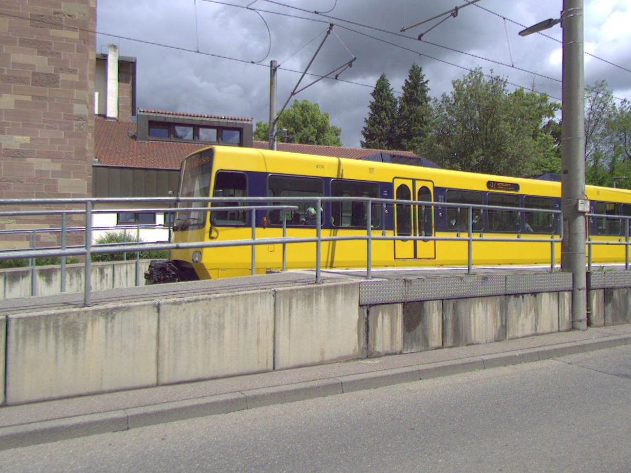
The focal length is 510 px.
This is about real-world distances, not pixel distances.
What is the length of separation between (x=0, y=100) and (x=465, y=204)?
18.0m

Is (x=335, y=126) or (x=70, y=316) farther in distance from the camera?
(x=335, y=126)

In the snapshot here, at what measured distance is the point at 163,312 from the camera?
15.2 feet

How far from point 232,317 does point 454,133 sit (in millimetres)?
23267

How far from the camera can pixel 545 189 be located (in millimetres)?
16931

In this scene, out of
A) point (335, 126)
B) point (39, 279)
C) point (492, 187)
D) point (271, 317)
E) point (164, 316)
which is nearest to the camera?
point (164, 316)

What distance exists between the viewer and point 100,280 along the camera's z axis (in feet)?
41.6

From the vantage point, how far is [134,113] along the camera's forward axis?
29282 mm

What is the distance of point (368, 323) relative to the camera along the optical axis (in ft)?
19.6

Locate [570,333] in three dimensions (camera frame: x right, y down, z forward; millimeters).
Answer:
(3674, 1348, 7581)

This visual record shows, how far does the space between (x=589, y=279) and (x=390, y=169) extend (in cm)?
611

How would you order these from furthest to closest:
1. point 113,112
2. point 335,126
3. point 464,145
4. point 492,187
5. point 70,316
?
point 335,126 → point 113,112 → point 464,145 → point 492,187 → point 70,316

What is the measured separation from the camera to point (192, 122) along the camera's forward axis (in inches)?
1210

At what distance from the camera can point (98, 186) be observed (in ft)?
73.3

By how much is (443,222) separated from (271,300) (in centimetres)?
980

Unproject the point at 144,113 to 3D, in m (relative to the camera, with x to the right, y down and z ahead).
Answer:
(-9.94, -6.89, 29.49)

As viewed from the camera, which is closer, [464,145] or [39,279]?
[39,279]

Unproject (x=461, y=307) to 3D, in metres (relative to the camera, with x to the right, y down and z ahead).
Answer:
(1.87, 0.87, 6.71)

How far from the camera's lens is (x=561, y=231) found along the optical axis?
813cm

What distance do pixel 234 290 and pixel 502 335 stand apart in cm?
405

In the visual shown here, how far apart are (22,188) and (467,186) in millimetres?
15404

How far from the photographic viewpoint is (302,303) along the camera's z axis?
214 inches

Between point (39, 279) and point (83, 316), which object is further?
point (39, 279)
